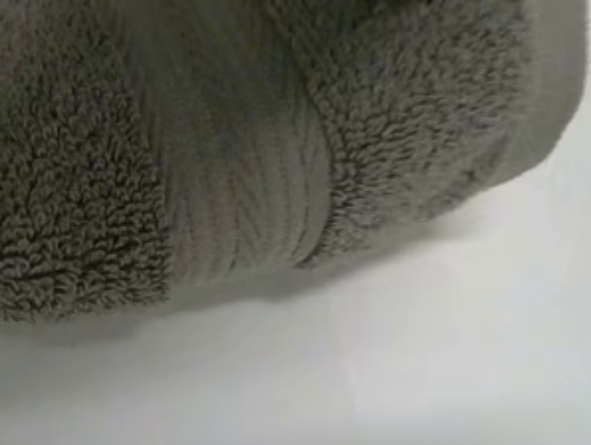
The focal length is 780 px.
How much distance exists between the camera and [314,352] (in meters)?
0.20

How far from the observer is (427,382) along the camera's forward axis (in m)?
0.21

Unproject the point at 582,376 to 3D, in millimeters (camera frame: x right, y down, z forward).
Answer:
(81, 43, 249)

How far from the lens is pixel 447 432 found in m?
0.21

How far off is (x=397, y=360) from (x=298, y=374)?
0.102ft

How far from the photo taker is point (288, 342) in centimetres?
19.5

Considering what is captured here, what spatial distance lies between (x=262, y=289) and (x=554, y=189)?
0.12 metres

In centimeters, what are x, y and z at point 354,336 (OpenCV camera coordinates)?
(1.4, 2.8, 20.8)

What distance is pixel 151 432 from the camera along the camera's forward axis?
0.554 feet

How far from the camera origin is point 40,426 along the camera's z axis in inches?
6.19

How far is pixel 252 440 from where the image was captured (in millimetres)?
181

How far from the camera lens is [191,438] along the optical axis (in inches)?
6.81

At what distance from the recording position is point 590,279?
0.27 m

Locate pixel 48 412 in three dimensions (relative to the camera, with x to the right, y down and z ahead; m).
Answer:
(-0.050, 0.039, 0.159)
